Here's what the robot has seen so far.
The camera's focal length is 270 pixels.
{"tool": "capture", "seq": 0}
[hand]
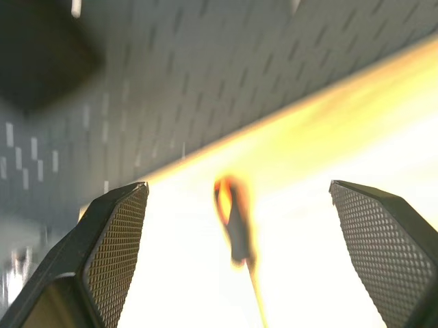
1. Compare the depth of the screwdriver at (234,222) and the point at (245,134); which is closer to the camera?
screwdriver at (234,222)
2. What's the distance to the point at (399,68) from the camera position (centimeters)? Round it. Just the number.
25
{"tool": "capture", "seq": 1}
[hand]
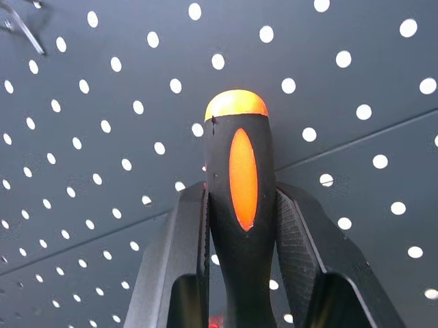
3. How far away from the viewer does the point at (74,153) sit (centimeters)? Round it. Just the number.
17
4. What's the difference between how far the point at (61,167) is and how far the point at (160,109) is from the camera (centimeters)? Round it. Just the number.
3
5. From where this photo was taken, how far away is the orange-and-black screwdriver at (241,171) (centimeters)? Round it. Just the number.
8
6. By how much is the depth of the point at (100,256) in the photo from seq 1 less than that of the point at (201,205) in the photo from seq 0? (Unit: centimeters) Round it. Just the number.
10
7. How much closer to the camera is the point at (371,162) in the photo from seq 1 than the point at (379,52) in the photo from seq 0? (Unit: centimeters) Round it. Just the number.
12
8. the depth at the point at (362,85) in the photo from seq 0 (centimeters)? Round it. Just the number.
26
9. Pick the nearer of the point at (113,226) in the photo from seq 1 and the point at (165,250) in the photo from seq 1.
point at (165,250) in the photo from seq 1
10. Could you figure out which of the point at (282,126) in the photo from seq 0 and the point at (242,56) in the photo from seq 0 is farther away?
point at (282,126) in the photo from seq 0
